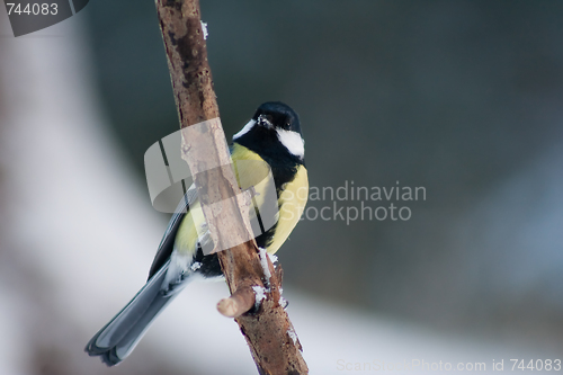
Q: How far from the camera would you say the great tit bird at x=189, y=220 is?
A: 19 cm
